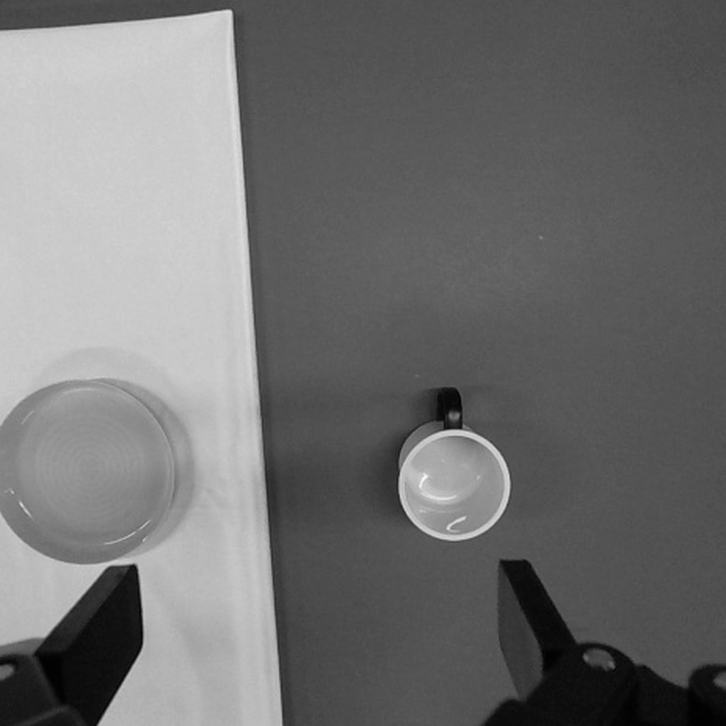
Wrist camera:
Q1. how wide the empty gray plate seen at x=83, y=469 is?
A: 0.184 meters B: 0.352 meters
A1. A

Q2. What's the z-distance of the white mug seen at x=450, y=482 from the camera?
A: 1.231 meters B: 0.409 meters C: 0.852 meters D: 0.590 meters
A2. D

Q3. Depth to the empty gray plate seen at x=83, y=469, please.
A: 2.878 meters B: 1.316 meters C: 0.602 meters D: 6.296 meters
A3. C

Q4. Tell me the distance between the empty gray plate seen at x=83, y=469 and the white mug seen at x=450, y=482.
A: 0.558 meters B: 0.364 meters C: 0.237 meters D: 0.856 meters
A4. B

